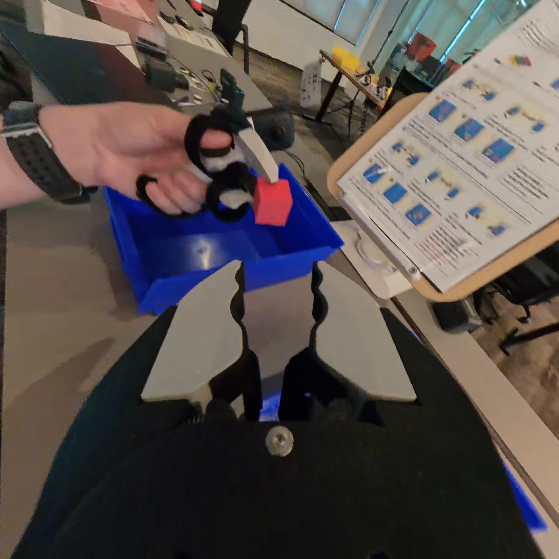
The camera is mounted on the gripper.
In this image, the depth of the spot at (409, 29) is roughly 4696 mm.
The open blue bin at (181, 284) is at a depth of 247 mm.
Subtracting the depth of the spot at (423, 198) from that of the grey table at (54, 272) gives -127 mm.
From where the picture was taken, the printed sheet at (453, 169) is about 394 mm away.
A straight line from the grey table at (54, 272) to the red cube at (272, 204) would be 290 mm long.
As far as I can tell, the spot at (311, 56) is 4719 mm from the camera.
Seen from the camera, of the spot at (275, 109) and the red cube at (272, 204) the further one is the spot at (275, 109).
